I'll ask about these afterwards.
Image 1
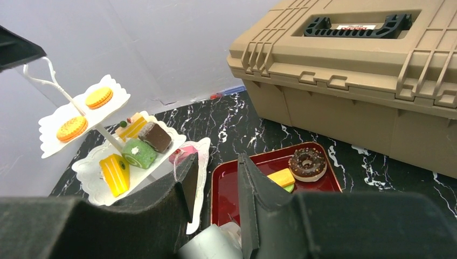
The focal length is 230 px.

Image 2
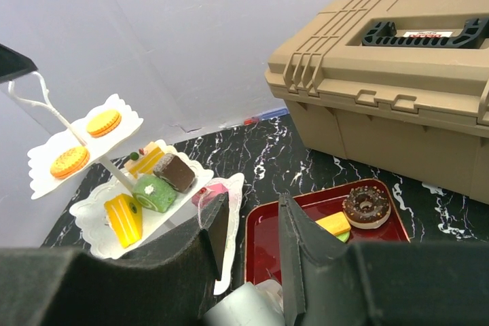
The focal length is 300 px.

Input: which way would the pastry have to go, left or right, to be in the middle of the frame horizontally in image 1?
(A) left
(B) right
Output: (B) right
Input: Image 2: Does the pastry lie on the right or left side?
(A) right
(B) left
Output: (B) left
